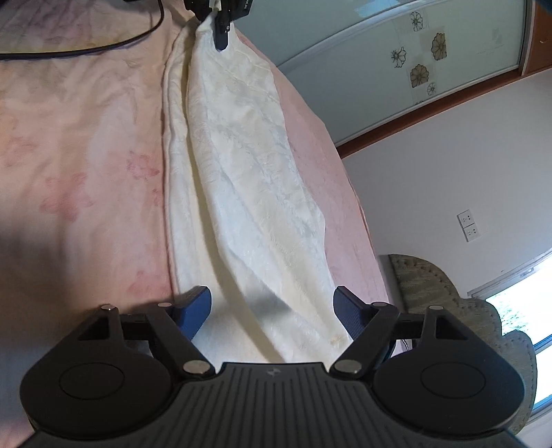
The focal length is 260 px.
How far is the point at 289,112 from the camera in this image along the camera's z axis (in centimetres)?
51.2

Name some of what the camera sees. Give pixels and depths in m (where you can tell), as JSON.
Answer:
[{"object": "black cable", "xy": [103, 48]}, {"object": "pink bedspread", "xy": [69, 155], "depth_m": 0.103}]

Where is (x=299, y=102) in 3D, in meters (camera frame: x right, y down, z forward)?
(0.064, -0.355, 0.635)

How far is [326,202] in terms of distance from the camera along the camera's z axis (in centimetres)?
48.9

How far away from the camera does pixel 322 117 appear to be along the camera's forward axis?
133.2cm

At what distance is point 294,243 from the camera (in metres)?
0.262

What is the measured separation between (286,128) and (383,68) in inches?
39.19

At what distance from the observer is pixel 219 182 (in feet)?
0.636

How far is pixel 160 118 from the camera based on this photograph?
0.573 feet

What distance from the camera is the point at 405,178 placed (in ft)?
4.853

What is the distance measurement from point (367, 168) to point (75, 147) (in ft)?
5.700

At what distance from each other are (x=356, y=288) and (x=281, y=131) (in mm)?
293

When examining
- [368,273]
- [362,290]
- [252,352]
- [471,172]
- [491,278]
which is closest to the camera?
[252,352]

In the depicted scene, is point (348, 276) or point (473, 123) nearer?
point (348, 276)

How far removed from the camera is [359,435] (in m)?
0.038

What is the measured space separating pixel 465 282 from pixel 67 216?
1.624m

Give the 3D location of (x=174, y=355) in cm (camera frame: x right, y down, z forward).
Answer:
(-2.7, 3.2, 6.1)

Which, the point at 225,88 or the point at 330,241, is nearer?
the point at 225,88
